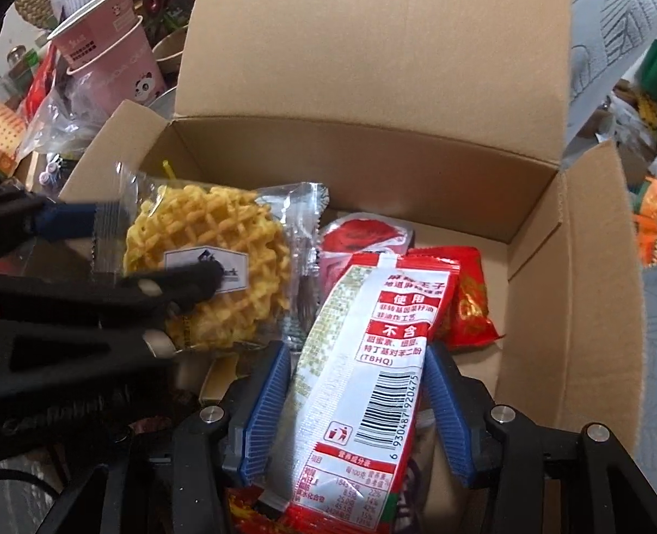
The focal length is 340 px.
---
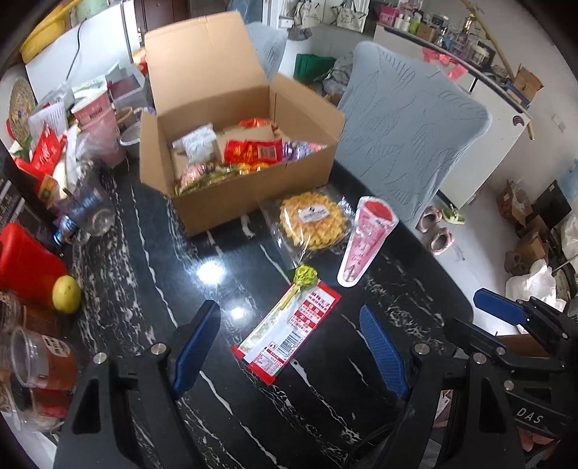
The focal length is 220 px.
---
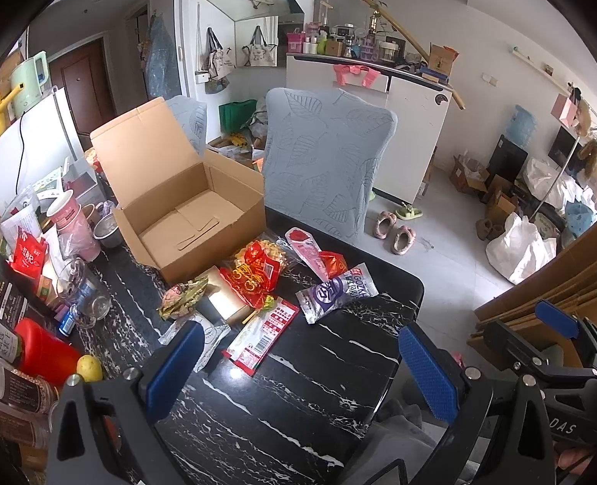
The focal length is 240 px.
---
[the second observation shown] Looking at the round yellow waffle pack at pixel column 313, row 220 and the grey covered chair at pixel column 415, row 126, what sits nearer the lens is the round yellow waffle pack.
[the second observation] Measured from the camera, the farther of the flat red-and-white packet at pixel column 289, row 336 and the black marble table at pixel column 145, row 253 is the black marble table.
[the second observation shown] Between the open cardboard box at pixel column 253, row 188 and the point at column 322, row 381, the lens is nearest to the point at column 322, row 381.
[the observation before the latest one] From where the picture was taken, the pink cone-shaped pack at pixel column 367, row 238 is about 11.7 in away.
